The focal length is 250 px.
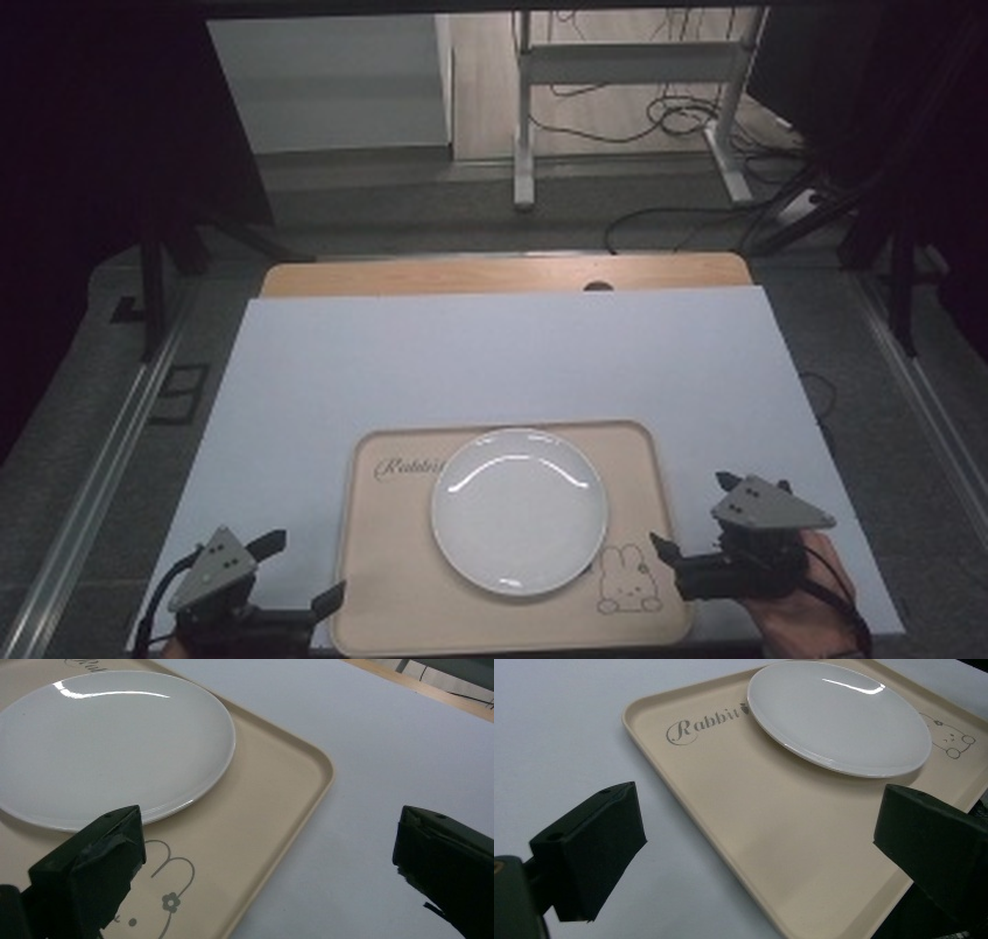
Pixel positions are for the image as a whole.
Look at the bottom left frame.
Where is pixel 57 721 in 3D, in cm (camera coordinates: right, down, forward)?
(-18.1, -7.5, 24.1)

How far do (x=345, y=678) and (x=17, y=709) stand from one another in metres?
0.398

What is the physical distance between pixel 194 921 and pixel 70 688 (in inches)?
10.16

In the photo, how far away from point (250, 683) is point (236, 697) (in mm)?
41

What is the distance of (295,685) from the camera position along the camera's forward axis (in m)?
0.345

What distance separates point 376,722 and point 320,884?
232 millimetres

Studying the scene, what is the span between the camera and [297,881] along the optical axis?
0.178 metres

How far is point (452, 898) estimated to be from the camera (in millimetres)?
69

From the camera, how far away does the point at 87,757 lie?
0.221 metres

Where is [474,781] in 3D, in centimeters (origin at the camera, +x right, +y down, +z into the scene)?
(23.7, -1.9, 26.0)

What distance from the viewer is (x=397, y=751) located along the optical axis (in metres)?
0.278

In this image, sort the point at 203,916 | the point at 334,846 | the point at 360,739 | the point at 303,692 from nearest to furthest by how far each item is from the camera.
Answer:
1. the point at 203,916
2. the point at 334,846
3. the point at 360,739
4. the point at 303,692

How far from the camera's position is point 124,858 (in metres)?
0.075

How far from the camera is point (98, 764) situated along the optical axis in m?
0.217

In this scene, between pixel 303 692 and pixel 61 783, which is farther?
pixel 303 692

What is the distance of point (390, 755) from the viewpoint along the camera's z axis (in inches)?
10.76

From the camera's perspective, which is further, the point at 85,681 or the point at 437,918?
the point at 85,681
